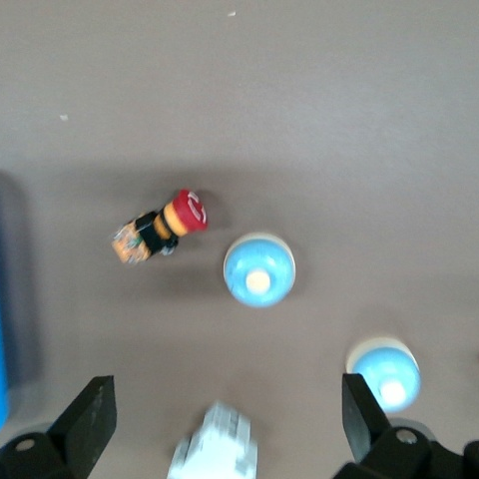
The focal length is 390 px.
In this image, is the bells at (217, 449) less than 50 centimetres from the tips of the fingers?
yep
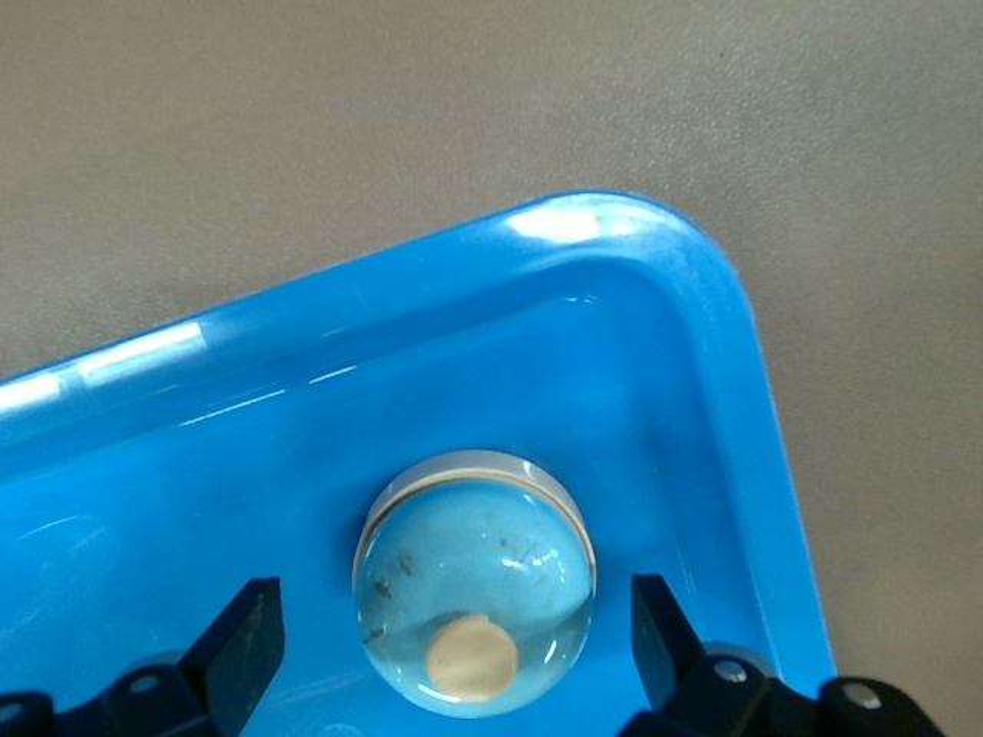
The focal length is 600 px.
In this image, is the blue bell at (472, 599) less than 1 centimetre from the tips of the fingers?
nope
